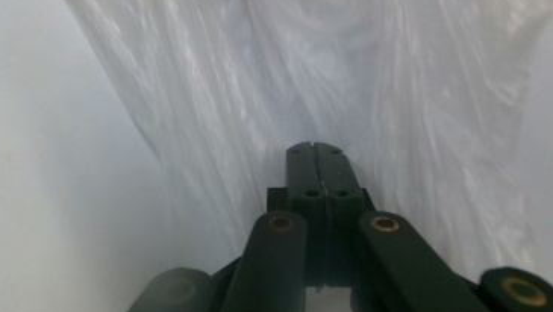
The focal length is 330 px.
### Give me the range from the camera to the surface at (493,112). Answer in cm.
12.7

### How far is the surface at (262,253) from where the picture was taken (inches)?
2.4

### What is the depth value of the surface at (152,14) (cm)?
12.4

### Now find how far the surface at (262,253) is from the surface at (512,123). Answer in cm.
11.9

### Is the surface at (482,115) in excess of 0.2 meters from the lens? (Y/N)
N.

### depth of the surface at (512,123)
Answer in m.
0.126

